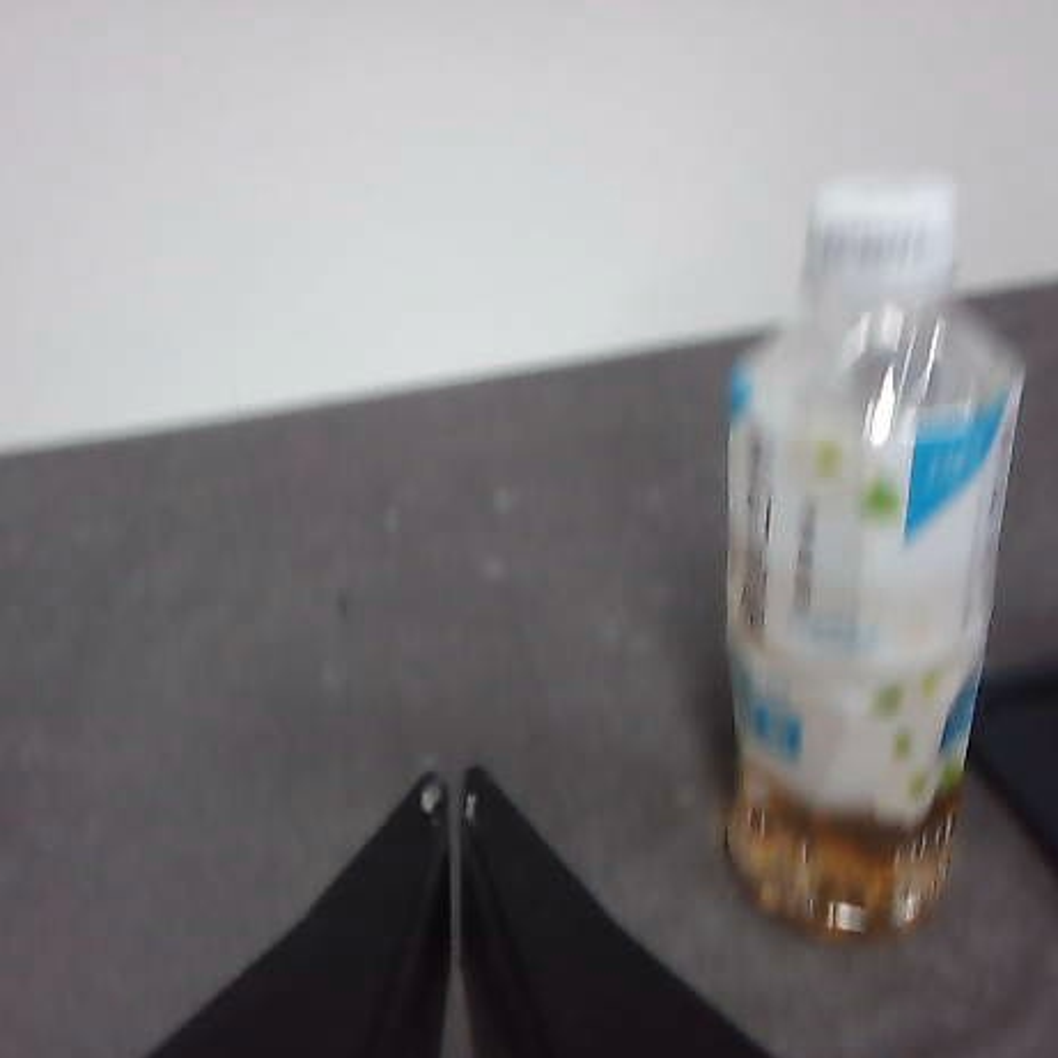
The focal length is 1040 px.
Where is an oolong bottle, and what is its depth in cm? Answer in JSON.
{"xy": [861, 563], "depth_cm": 22.9}
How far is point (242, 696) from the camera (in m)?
0.45
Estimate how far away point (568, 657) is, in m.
0.44
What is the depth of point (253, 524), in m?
0.58
